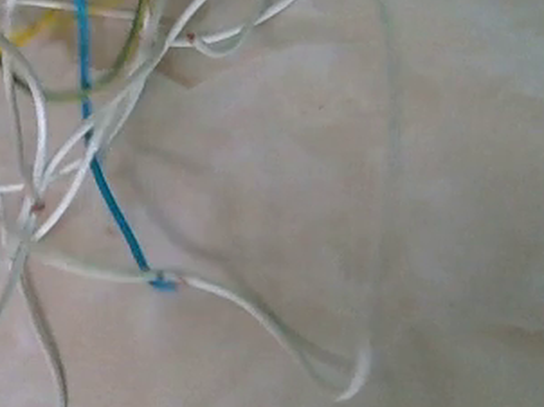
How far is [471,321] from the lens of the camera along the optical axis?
0.117 m

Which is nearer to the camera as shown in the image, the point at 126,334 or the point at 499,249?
the point at 499,249

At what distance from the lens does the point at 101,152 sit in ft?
0.516

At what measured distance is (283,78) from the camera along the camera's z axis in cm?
14.2

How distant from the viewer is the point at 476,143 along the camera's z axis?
0.406 feet

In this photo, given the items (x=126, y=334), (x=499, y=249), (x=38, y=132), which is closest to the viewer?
(x=499, y=249)

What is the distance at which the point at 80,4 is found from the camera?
17.0 cm

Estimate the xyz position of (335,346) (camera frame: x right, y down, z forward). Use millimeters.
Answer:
(11, 25, 126)

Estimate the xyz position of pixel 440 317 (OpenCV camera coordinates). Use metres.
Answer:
(0.028, 0.019, 0.120)

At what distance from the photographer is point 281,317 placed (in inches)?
5.16

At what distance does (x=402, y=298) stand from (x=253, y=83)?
5.3 cm

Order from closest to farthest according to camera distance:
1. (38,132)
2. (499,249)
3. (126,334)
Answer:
(499,249)
(126,334)
(38,132)

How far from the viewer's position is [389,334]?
0.122 metres

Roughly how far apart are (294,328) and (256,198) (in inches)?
1.04

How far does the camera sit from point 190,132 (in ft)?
0.487

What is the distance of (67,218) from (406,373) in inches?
3.21

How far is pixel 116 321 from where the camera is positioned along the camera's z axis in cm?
14.6

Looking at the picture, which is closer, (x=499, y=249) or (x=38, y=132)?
(x=499, y=249)

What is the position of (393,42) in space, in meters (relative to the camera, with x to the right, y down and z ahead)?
(0.023, -0.030, 0.134)

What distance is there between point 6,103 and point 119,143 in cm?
3.8

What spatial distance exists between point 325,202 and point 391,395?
0.036 metres

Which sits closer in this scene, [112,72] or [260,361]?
[260,361]

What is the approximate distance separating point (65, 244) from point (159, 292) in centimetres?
2.8
